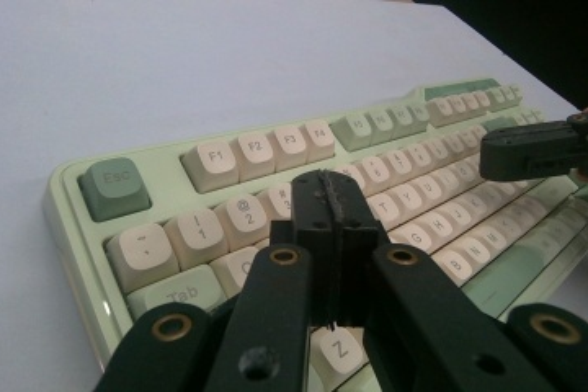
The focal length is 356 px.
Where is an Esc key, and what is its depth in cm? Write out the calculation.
Pixel: (113, 187)
Opposite edges: (84, 198), (140, 179)
Size in the image = √((140 − 84)² + (198 − 179)²) = 59 px
Real size ≈ 2.0 cm
Depth = focal length × real size ÷ size in the image = 356 × 2.0 ÷ 59 = 12.1 cm
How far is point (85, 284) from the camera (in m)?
0.107
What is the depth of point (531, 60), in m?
0.584
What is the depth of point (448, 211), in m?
0.181
